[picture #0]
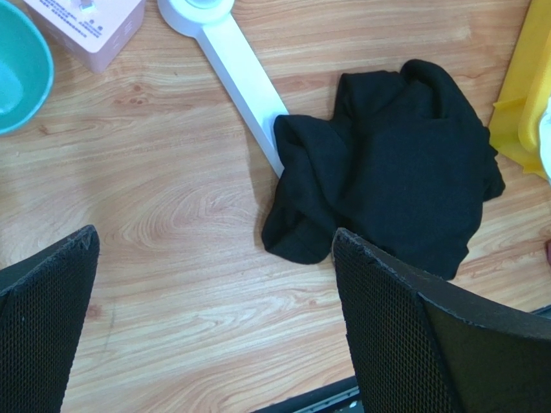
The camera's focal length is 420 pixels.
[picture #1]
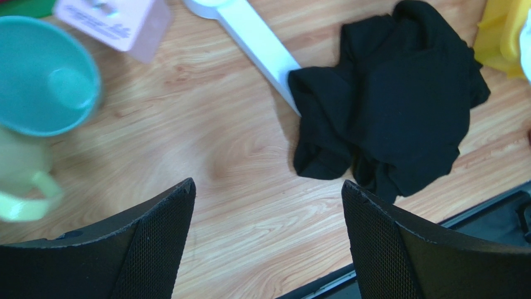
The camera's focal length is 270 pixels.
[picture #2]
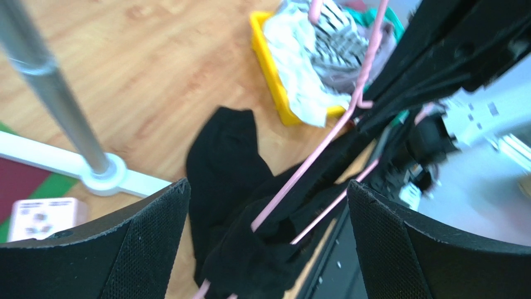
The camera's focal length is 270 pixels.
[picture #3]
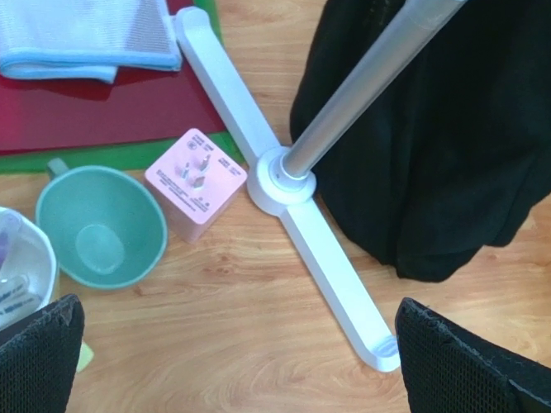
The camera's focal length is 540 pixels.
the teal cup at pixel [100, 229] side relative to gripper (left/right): left
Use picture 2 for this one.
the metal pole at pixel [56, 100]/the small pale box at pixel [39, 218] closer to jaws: the metal pole
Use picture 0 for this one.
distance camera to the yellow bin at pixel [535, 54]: 396 mm
